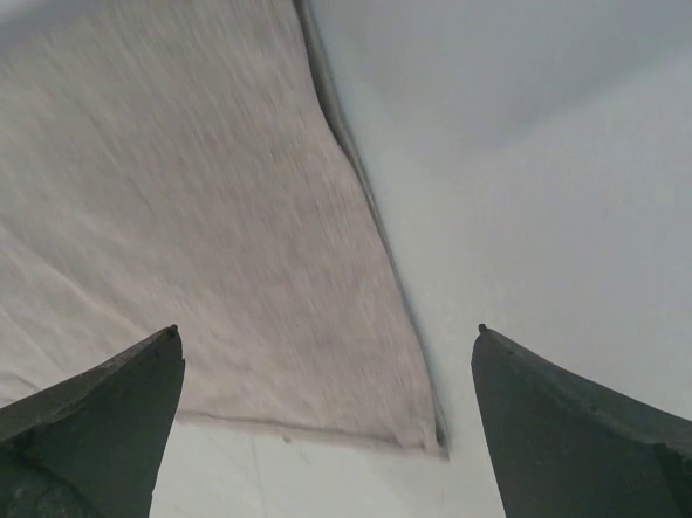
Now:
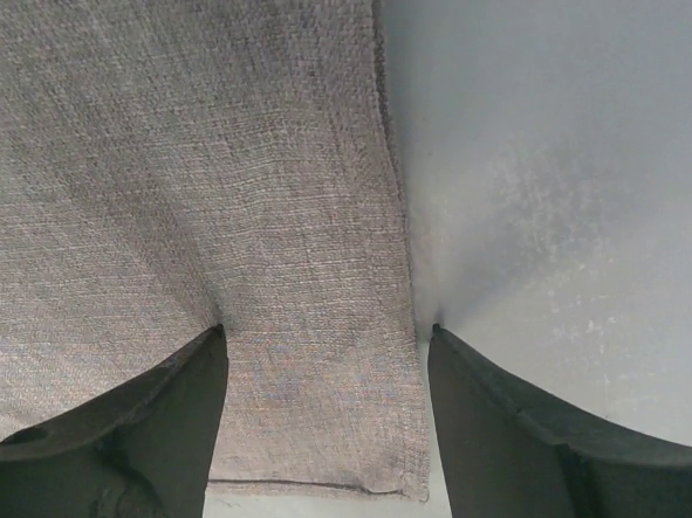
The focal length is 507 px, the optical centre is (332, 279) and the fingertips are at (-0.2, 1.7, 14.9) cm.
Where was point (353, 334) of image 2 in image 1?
[357, 281]
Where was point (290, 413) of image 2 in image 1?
[333, 357]
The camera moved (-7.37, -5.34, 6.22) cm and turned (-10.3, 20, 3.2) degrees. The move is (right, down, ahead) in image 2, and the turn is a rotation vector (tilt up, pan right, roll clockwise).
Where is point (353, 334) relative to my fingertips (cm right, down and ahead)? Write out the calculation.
In image 1: (357, 281)
Lens distortion: small
With the camera's turn undone = (357, 281) rotated by (10.3, -20, -3.2) degrees = (171, 190)
Disparity in x = 171 - 353 = -182 px
Pixels from centre = 171 - 332 = -161 px
Depth = (focal length × move right - pixels from centre × move ahead) / disparity = (507 × (-7.37) - (-161) × 6.22) / (-182) = (-3736.59 - (-1001.42)) / (-182) = -2735.17 / (-182) = 15.0 cm
Right of the camera = (x - centre x) × depth / focal length = (353 - 332) × 15.0 / 507 = 0.6 cm
Down from the camera = (y - centre y) × depth / focal length = (334 - 279) × 15.0 / 507 = 1.6 cm
From the fingertips = (right, down, depth) - fingertips = (0.6, 1.6, 15.0) - (-0.2, 1.7, 14.9) = (0.8, -0.1, 0.1) cm
Between the fingers? yes
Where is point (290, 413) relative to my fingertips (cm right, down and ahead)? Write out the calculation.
In image 1: (333, 357)
Lens distortion: small
With the camera's turn undone = (333, 357) rotated by (10.3, -20, -3.2) degrees = (151, 271)
Disparity in y = 271 - 413 = -142 px
Pixels from centre = 271 - 279 = -8 px
Depth = (focal length × move down - pixels from centre × move ahead) / disparity = (507 × (-5.34) - (-8) × 6.22) / (-142) = (-2707.38 - (-49.76)) / (-142) = -2657.62 / (-142) = 18.7 cm
Right of the camera = (x - centre x) × depth / focal length = (290 - 332) × 18.7 / 507 = -1.5 cm
Down from the camera = (y - centre y) × depth / focal length = (413 - 279) × 18.7 / 507 = 4.9 cm
From the fingertips = (right, down, depth) - fingertips = (-1.5, 4.9, 18.7) - (-0.2, 1.7, 14.9) = (-1.3, 3.2, 3.8) cm
Between the fingers? no
